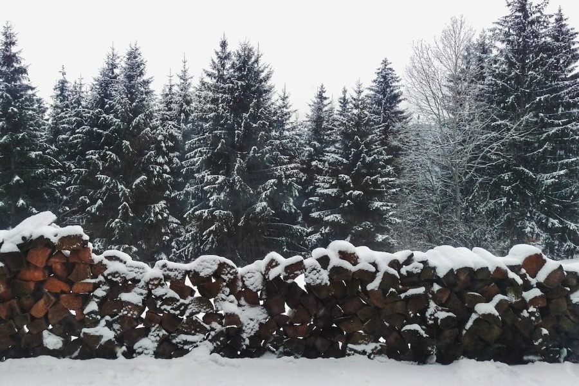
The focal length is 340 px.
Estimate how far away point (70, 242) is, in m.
3.38
